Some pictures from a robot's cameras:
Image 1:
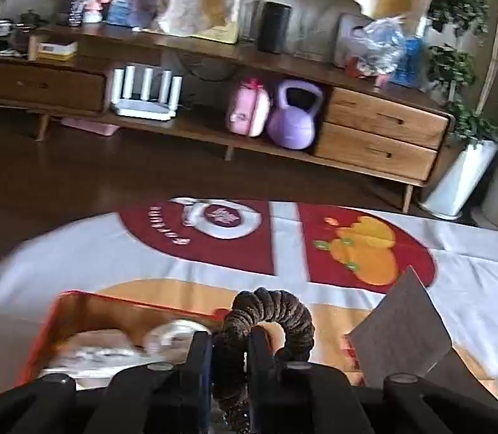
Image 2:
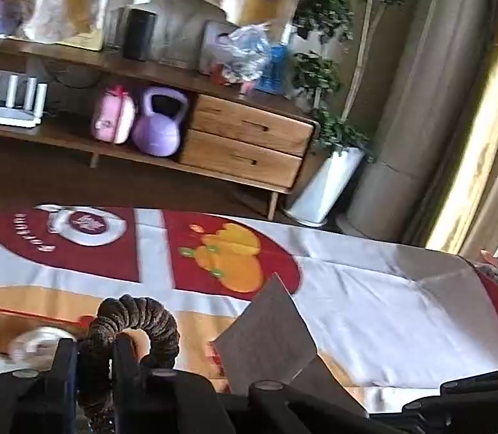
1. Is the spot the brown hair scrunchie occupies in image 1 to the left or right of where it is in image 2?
Right.
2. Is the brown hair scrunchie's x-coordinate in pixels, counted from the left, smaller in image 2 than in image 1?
Yes.
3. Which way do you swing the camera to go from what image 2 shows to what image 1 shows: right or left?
Left.
